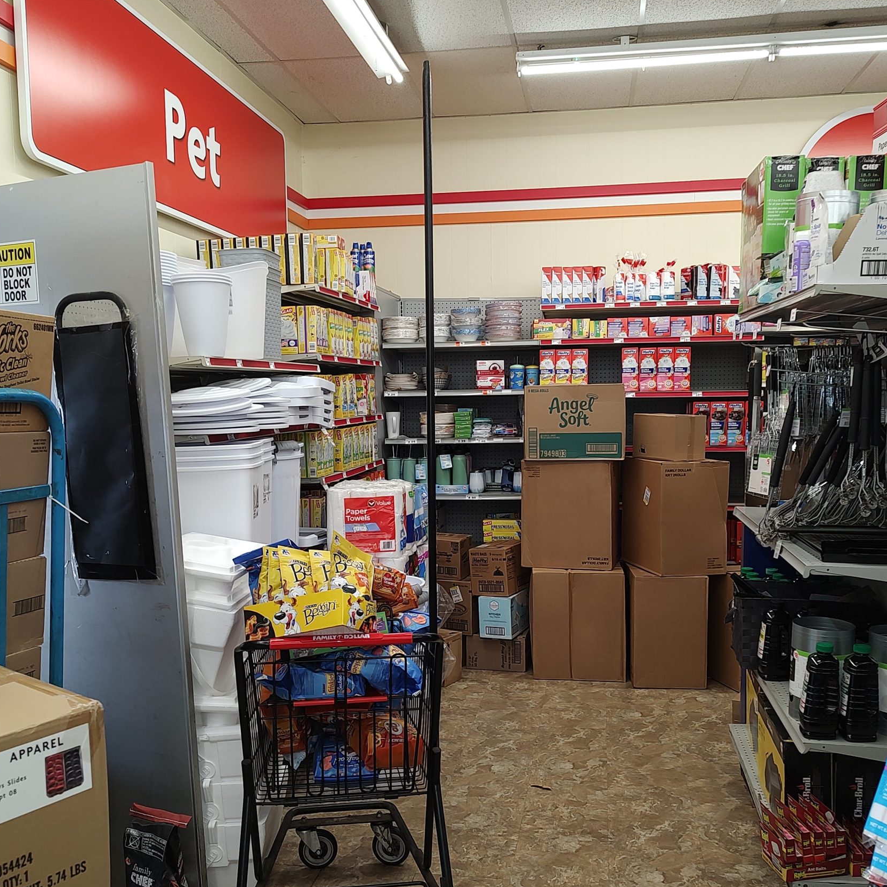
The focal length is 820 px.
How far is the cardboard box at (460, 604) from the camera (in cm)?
478.9
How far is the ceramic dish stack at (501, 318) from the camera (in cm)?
544.9
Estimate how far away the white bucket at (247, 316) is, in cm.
297.3
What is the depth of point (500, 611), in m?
4.656
